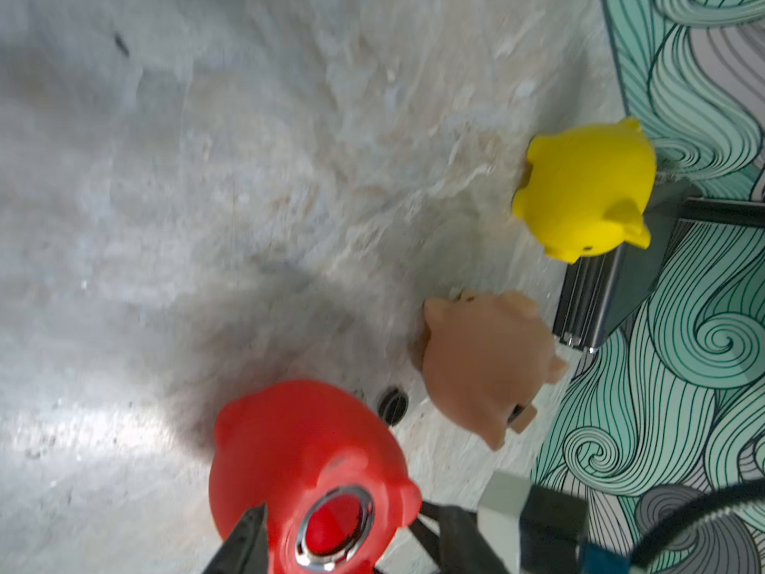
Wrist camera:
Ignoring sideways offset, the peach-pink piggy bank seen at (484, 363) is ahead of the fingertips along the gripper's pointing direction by 17 centimetres.
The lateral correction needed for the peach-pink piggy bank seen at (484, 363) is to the right.
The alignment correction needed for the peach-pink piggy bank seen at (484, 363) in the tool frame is 10 centimetres to the right and 7 centimetres down.
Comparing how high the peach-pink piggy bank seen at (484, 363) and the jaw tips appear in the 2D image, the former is higher.
